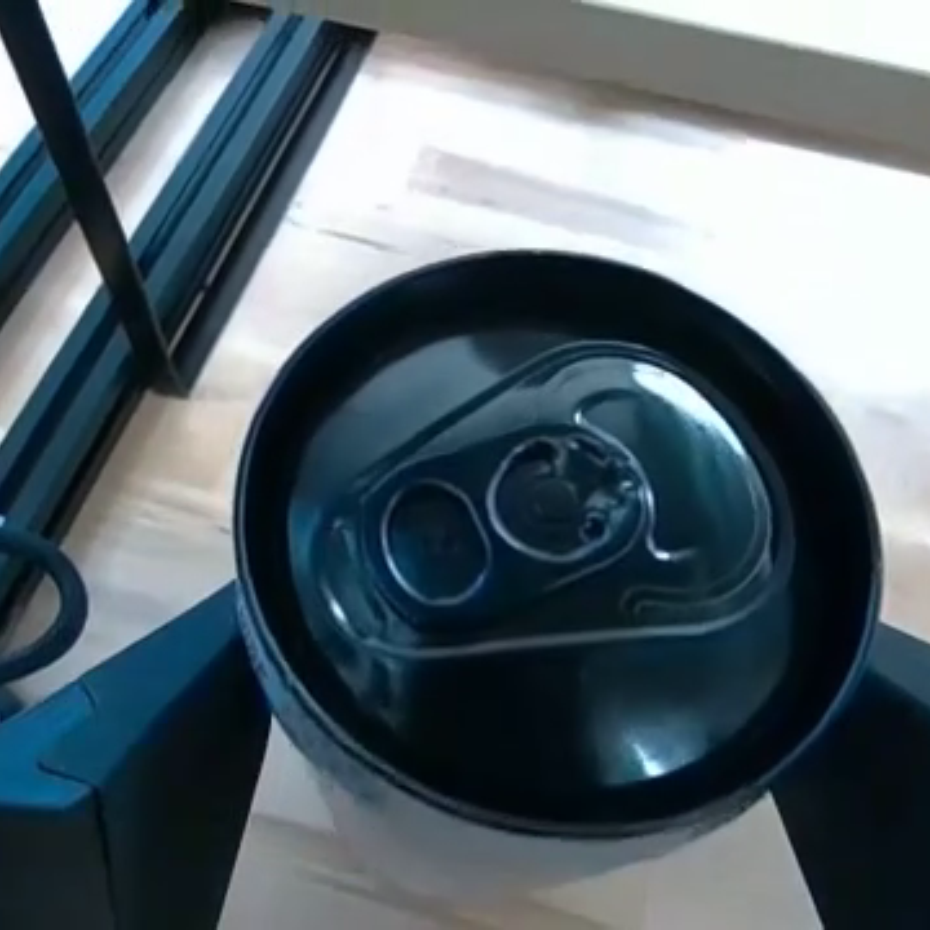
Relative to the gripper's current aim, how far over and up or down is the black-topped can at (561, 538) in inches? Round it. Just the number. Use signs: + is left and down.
0, -1
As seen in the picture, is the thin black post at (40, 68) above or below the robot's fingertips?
above
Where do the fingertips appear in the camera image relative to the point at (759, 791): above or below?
above
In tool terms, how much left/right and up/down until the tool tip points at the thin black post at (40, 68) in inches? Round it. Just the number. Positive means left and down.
3, -3
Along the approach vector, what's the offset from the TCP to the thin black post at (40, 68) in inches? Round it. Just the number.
3
